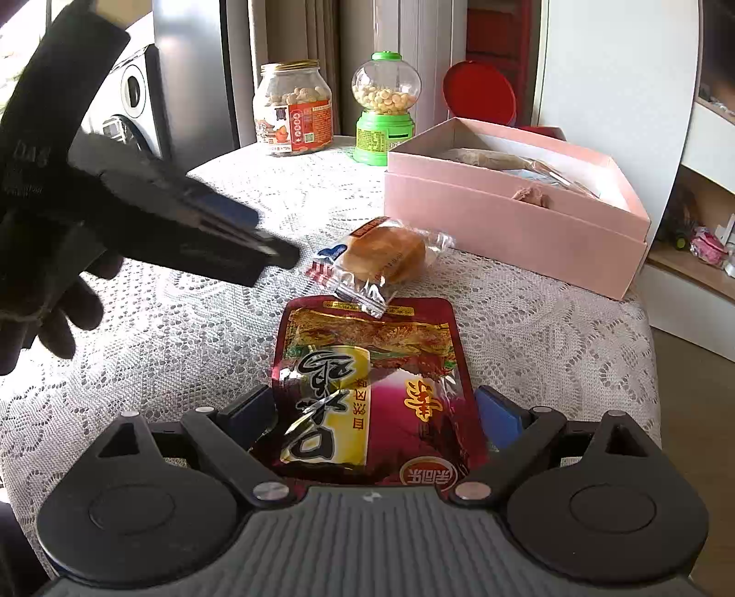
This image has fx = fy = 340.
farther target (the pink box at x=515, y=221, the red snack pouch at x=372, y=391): the pink box
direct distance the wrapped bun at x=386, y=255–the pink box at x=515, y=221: 10 cm
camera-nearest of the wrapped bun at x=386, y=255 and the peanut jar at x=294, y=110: the wrapped bun
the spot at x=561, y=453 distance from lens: 8 cm
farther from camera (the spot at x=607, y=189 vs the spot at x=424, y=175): the spot at x=607, y=189
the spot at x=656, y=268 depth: 78 cm
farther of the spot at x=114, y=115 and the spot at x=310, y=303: the spot at x=114, y=115
